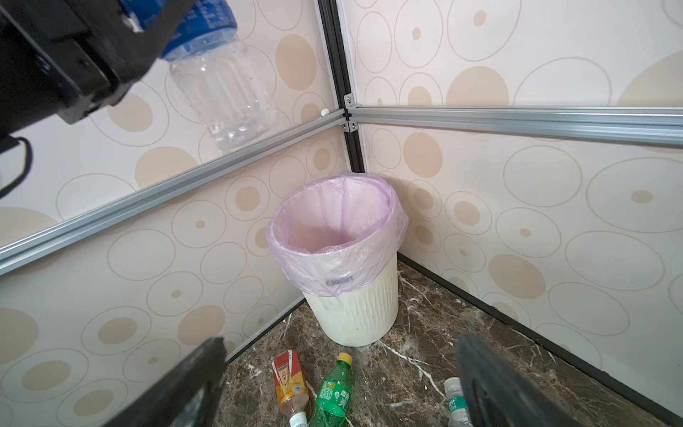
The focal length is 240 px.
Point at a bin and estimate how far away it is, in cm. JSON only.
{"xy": [354, 314], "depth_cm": 48.6}
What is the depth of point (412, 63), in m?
0.466
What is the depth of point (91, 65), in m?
0.115
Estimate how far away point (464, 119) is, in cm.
41.5
